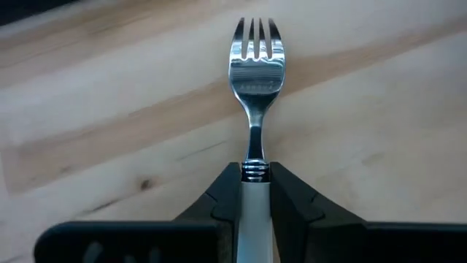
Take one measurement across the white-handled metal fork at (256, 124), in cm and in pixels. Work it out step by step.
Physical span ≈ 6.9 cm
Edge pixels: (256, 39), (256, 181)
Span in pixels = 181 - 39 = 142 px
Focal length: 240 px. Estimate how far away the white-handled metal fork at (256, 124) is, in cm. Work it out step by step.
Depth = focal length · physical span / span in pixels = 240 · 6.9 / 142 = 11.7 cm
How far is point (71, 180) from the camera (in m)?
0.11
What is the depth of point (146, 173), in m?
0.12
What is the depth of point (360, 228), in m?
0.04
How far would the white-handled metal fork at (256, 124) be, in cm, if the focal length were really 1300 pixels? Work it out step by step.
Depth = focal length · physical span / span in pixels = 1300 · 6.9 / 142 = 63.2 cm
